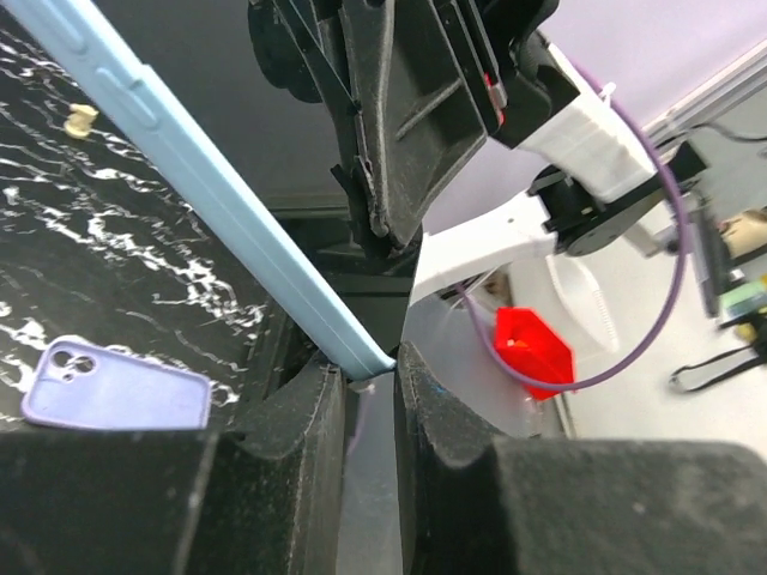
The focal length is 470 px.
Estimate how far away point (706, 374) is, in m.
2.100
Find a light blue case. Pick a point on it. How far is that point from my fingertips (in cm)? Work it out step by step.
Where the fingertips would meet: at (368, 348), depth ≈ 14.9 cm
Light blue case: at (70, 29), depth ≈ 7.0 cm
Ahead = object depth − fingertip depth = 7.0 − 14.9 = -7.9 cm
Right of the fingertips ≈ -4.4 cm
Down from the fingertips ≈ -5.8 cm
Straight-line distance = √(ahead² + right² + down²) = √((-7.9)² + (-4.4)² + (-5.8)²) = 10.7 cm
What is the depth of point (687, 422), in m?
2.034
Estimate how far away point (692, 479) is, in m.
0.032
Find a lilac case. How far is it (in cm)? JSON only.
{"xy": [89, 386], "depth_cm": 41.6}
